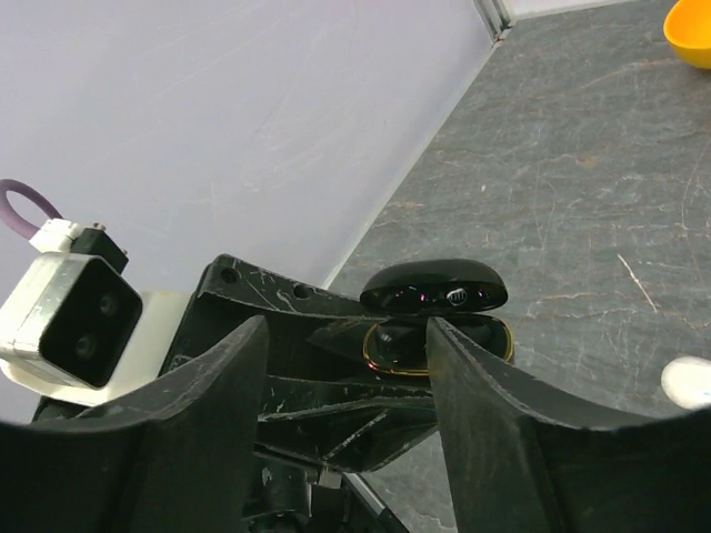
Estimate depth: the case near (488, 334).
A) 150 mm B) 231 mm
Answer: A
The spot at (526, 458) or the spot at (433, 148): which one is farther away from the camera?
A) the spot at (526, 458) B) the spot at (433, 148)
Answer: B
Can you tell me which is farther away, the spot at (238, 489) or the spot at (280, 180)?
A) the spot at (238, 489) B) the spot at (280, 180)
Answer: B
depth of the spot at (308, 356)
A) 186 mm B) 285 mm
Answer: A
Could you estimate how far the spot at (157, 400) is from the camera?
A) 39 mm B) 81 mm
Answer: B
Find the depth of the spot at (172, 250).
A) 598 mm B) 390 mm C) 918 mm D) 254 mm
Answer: A
